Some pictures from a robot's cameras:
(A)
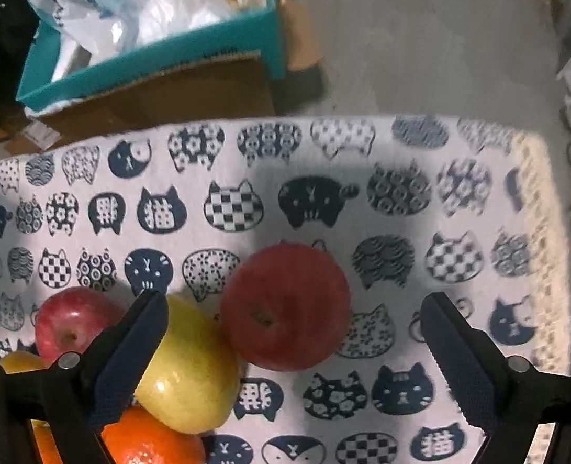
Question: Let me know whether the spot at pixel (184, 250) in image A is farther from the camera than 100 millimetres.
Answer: yes

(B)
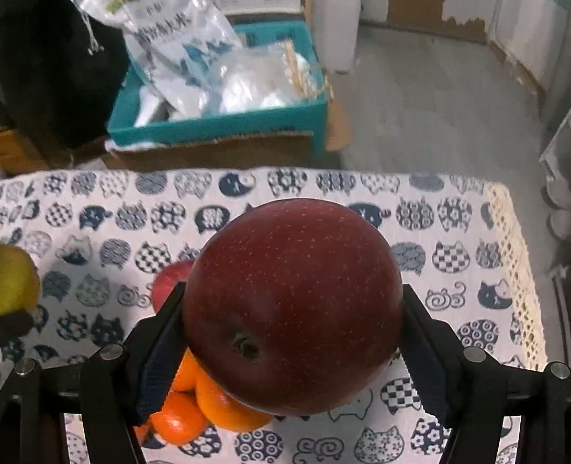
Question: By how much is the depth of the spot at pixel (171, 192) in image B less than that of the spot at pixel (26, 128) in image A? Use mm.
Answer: 170 millimetres

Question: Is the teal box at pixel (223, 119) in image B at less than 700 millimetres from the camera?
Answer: yes

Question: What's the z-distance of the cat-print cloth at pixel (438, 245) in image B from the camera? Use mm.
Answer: 308 millimetres

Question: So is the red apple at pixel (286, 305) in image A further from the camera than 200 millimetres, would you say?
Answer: no

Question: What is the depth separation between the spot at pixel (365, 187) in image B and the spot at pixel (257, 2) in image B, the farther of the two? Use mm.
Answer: 220 millimetres

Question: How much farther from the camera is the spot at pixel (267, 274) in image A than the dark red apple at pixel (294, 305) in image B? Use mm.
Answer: 85 millimetres

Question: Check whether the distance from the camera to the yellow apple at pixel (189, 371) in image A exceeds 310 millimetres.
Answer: no

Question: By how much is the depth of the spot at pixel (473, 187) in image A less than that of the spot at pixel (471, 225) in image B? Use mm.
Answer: 118 millimetres

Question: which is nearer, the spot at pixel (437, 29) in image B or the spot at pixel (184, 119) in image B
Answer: the spot at pixel (184, 119) in image B

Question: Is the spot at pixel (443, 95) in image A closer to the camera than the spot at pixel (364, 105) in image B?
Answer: yes

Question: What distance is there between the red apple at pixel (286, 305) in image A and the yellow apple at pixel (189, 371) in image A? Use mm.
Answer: 62 millimetres

